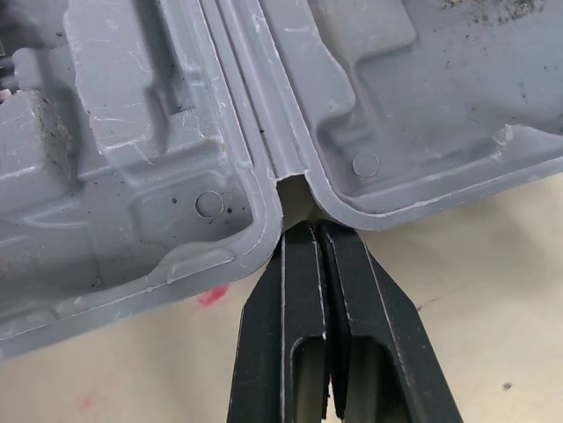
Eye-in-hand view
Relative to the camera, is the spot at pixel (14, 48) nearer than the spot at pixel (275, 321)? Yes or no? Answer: No.
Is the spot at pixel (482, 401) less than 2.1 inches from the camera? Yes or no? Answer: No.
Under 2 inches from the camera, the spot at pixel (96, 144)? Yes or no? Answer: No.
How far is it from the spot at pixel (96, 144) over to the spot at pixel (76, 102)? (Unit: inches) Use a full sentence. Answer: The vector from the spot at pixel (96, 144) to the spot at pixel (76, 102) has a length of 1.0 inches.
